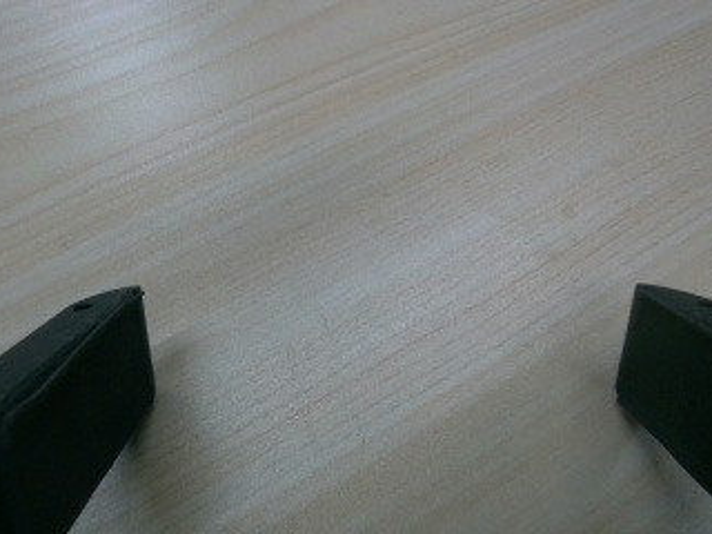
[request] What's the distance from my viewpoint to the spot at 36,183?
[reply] 11.8 cm
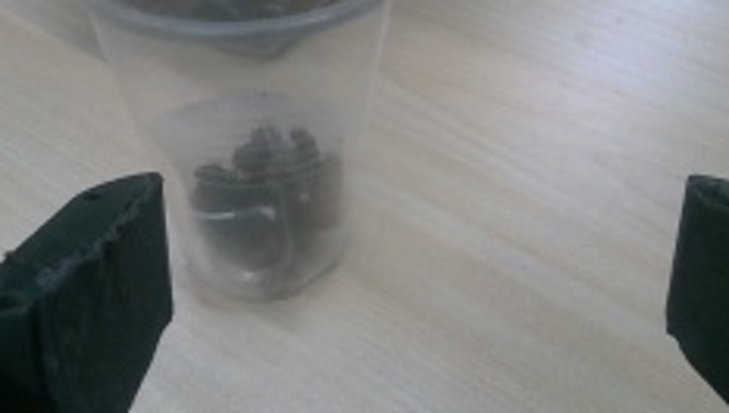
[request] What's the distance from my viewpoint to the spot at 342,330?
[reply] 18.2 cm
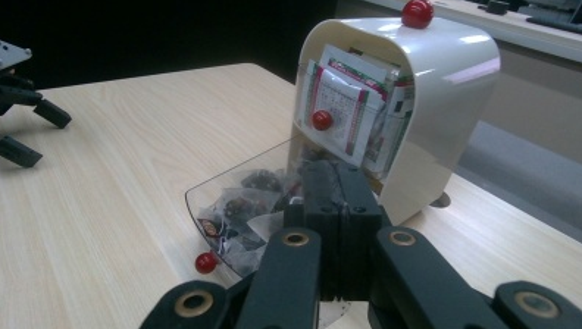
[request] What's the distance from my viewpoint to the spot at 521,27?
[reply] 117.0 cm
